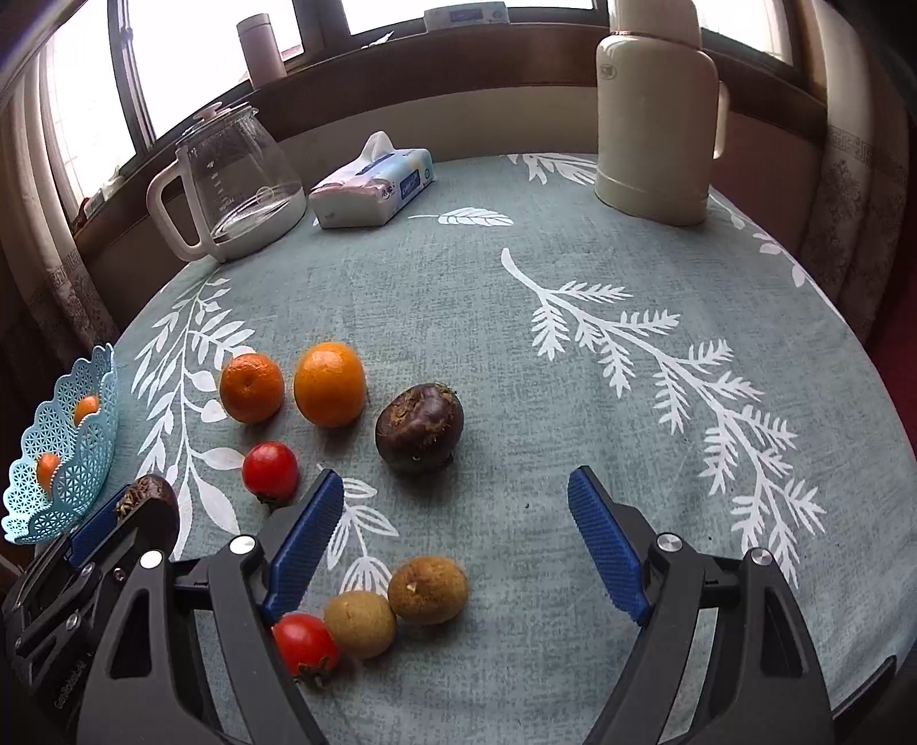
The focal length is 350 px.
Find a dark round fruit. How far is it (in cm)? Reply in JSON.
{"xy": [418, 430], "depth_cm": 13.4}
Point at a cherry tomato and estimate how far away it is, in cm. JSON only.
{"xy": [307, 647], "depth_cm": 9.0}
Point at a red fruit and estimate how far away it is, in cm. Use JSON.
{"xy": [269, 466], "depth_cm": 14.2}
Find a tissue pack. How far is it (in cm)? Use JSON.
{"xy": [364, 192], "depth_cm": 30.4}
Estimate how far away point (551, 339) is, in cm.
18.9
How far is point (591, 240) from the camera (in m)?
0.247
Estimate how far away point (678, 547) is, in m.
0.066
